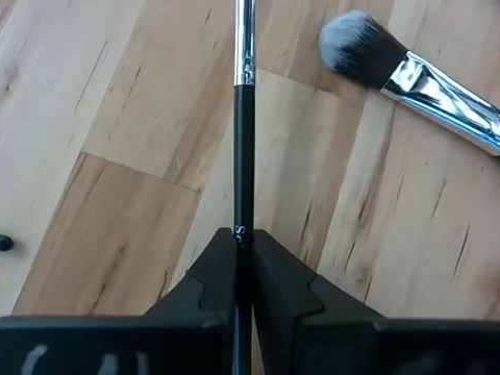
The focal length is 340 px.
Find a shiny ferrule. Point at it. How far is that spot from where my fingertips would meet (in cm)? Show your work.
Where the fingertips would meet: at (247, 249), depth ≈ 11.0 cm
Shiny ferrule: at (420, 86), depth ≈ 10.7 cm
Forward = object depth - fingertip depth = 10.7 - 11.0 = -0.3 cm
Right of the fingertips ≈ 5.5 cm
Down from the fingertips ≈ -5.2 cm
Distance = sqrt(forward^2 + right^2 + down^2) = sqrt((-0.3)^2 + 5.5^2 + (-5.2)^2) = 7.6 cm
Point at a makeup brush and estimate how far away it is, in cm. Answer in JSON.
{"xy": [363, 52], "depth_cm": 10.8}
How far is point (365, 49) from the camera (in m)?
0.107
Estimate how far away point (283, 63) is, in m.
0.109
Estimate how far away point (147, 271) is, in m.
0.100
